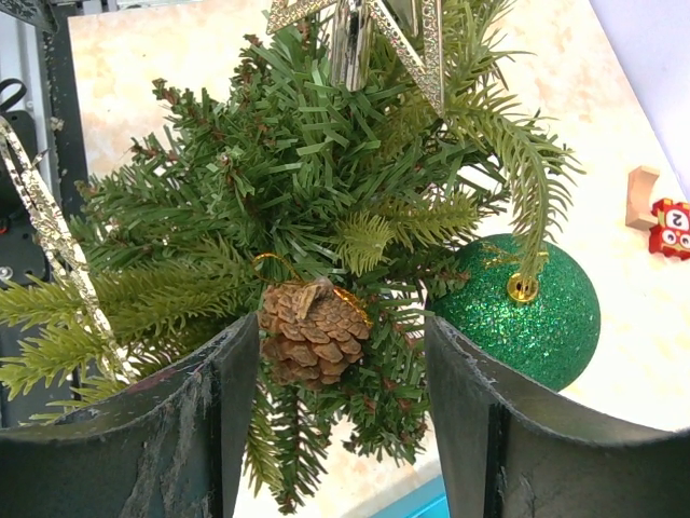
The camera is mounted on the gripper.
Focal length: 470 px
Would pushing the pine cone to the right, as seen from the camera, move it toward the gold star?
Yes.
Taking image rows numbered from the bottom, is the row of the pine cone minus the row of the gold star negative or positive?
Negative.
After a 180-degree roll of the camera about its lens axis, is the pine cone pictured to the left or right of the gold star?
Right.
